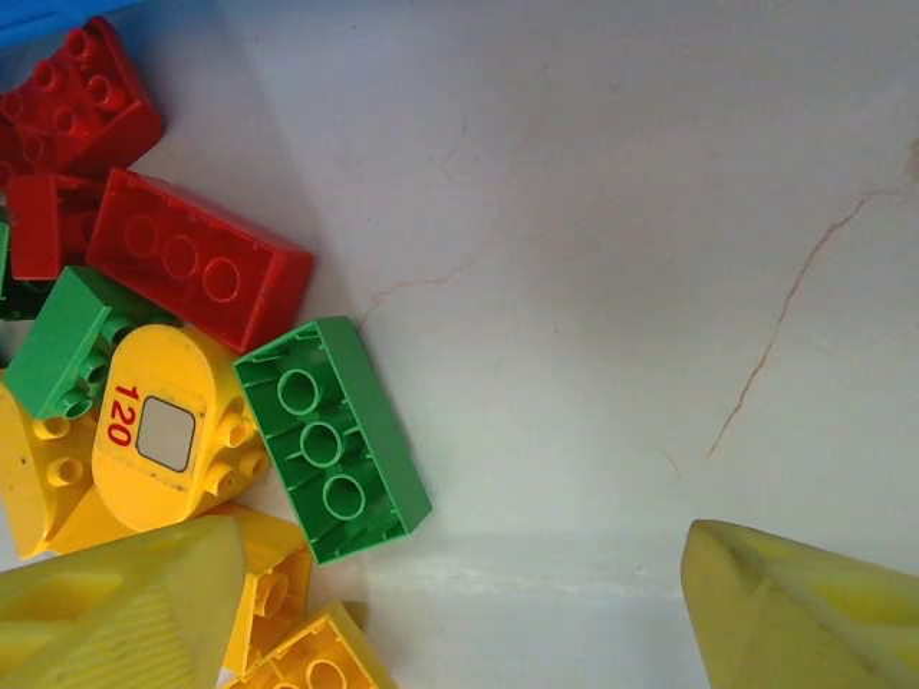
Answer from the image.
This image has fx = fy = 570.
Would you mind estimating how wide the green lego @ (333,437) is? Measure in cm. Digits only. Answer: 3.6
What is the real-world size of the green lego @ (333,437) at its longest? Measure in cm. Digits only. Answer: 6.3
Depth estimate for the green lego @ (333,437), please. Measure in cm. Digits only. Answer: 16.2
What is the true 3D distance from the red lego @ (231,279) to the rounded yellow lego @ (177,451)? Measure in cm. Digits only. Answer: 5.1
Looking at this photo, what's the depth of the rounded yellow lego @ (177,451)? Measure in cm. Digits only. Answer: 15.9
